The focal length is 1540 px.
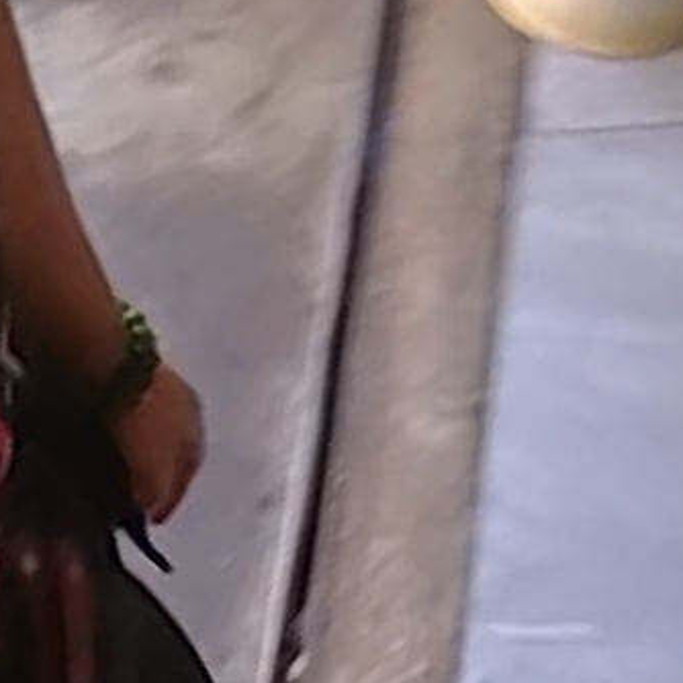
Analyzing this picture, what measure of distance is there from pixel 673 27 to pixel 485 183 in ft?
0.91

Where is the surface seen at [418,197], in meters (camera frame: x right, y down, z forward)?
(0.076, -0.143, 1.516)

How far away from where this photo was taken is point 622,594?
4.310 ft

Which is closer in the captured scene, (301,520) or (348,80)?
(301,520)

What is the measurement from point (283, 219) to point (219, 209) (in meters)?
0.07

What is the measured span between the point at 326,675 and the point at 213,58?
689mm

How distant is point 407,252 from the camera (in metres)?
1.49

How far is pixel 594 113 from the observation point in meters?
1.50

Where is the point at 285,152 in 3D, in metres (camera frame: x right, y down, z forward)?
(-0.057, -0.195, 1.589)

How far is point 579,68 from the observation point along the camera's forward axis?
1529 mm

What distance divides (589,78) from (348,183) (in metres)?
0.27

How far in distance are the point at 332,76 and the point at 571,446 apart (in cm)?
50.3

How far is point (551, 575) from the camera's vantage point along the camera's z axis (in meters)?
1.33

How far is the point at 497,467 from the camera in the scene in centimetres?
137.1

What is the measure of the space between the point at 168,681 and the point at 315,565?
0.65 m

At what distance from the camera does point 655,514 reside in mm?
1343

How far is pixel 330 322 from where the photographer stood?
4.901 ft

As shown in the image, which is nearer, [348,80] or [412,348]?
[412,348]

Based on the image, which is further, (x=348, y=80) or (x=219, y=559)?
(x=348, y=80)

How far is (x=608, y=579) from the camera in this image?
1.32 meters

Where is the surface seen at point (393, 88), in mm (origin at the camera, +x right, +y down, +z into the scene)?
(55, -264, 1605)
